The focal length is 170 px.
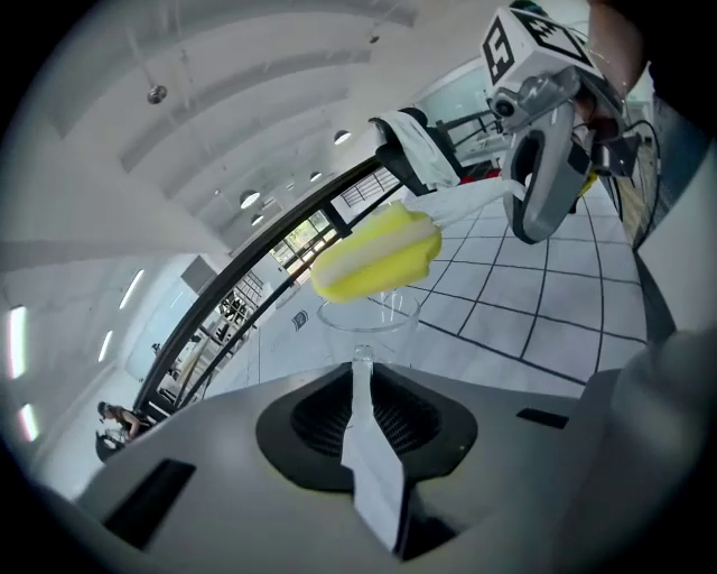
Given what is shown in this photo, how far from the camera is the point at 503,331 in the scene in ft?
0.439

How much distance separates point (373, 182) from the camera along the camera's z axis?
18.841 ft

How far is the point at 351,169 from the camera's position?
801mm

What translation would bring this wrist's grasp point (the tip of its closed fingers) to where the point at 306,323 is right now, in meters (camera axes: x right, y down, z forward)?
(-0.135, 0.048, 0.284)

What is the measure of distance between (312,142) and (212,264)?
4589 millimetres

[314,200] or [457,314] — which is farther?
[314,200]

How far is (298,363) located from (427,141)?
2.997 ft

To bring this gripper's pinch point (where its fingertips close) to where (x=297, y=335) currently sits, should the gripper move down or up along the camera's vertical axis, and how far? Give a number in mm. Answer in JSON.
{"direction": "down", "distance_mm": 74}

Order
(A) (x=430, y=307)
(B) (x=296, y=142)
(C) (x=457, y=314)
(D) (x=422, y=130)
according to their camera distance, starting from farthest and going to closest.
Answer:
1. (B) (x=296, y=142)
2. (D) (x=422, y=130)
3. (A) (x=430, y=307)
4. (C) (x=457, y=314)

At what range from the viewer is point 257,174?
148.26 inches

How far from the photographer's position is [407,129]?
1.874 feet

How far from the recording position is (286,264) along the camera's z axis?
608.3 centimetres

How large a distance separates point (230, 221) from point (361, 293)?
6140mm

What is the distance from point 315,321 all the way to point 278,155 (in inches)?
211.34

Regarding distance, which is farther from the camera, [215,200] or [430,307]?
[215,200]

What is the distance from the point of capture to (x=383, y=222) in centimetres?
9.7

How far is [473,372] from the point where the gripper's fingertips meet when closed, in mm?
104

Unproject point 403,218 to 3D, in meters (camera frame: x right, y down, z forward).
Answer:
(0.026, -0.037, 0.093)

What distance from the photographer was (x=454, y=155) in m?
0.747

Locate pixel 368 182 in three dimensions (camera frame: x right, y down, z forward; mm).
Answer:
(344, -3738, 5786)

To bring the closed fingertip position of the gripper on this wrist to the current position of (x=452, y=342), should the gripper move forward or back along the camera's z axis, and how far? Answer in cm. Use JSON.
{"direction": "forward", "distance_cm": 5.3}

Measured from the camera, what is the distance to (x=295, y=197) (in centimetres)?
530.4

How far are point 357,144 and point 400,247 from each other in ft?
21.777

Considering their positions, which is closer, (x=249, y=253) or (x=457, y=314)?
(x=457, y=314)

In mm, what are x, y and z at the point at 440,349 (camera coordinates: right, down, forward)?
(89, 73, 166)

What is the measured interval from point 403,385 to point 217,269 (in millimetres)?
5517

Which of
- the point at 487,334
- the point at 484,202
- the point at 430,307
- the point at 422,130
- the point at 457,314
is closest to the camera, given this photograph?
the point at 484,202
